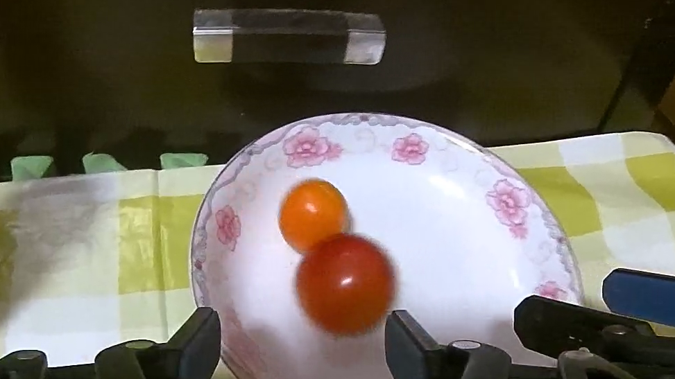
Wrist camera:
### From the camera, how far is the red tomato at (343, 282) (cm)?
21.2 cm

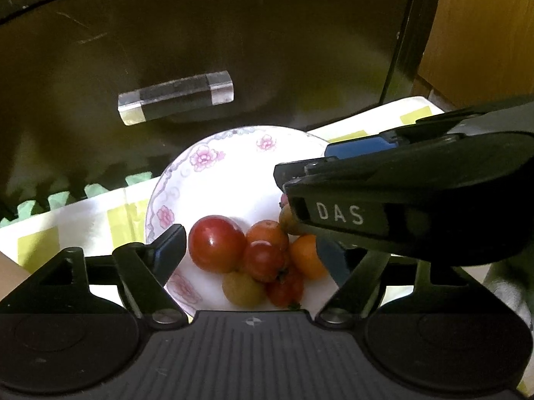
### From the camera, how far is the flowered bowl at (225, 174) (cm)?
26.2 cm

